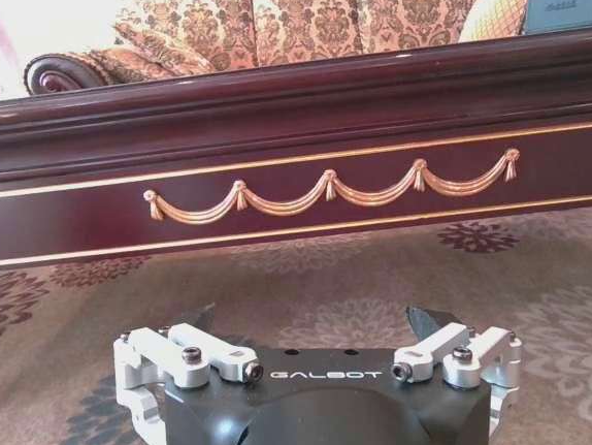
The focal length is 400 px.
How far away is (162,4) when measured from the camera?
6.247ft

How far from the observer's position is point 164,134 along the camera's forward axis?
1.432 ft

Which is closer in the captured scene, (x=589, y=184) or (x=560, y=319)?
(x=589, y=184)

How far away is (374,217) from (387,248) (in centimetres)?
62.7

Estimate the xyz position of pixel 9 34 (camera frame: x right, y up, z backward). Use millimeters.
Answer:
(-1589, 1044, -2193)

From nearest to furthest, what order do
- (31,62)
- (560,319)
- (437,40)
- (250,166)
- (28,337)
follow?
(250,166) → (560,319) → (28,337) → (31,62) → (437,40)

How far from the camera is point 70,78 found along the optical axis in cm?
145.9

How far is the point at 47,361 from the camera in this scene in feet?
2.58

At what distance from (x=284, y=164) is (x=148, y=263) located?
84.8 cm

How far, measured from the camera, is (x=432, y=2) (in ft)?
6.11

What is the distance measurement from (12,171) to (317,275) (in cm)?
68.3

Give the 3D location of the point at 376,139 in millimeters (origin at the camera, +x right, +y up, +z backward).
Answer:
(89, 91, -445)

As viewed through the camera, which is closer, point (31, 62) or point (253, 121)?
point (253, 121)

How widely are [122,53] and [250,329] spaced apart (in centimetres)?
126.1

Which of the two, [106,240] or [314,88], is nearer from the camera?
[314,88]

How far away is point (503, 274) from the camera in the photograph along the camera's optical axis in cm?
90.0

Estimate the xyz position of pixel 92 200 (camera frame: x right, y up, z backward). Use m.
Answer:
(-0.239, 0.026, -0.468)

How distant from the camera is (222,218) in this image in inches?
18.94

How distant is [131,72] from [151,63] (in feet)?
0.27

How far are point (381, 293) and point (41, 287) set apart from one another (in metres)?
0.92

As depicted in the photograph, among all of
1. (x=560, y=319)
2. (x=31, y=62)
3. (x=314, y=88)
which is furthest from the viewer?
(x=31, y=62)

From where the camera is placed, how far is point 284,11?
191.2cm

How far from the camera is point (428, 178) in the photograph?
18.28 inches
